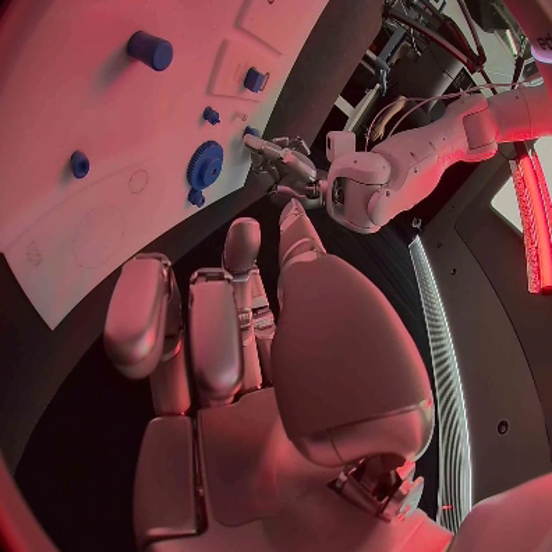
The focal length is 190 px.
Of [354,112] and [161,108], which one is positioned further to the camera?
[354,112]

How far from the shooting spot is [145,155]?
0.482ft

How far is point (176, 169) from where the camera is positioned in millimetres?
199

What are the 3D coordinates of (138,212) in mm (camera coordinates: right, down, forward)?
(-160, -58, 182)

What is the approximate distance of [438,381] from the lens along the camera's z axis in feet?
3.651

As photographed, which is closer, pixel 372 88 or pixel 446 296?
pixel 372 88

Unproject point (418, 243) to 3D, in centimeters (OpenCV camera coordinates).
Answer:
(212.0, -39.7, 227.4)

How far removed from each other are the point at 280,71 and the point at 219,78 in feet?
0.429

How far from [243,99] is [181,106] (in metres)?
0.101

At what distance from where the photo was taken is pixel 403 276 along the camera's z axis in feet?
5.891

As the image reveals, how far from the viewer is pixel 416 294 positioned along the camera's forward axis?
179.4 cm

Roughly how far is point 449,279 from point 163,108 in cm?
240.3

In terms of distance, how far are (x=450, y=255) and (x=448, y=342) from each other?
0.941 meters

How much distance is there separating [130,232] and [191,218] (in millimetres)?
127

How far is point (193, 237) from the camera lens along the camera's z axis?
1.149 ft

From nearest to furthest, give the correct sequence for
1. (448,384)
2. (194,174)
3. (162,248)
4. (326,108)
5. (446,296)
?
1. (194,174)
2. (162,248)
3. (326,108)
4. (448,384)
5. (446,296)

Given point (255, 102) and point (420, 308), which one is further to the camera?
point (420, 308)

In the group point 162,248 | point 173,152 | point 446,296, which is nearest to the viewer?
point 173,152

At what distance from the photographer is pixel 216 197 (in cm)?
33.1

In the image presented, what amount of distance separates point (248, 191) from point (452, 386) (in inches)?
70.48

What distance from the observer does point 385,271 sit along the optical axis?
1585 mm

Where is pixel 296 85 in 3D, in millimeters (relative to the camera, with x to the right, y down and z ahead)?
(33, -299, 295)

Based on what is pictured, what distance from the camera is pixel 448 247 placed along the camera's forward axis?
1691mm
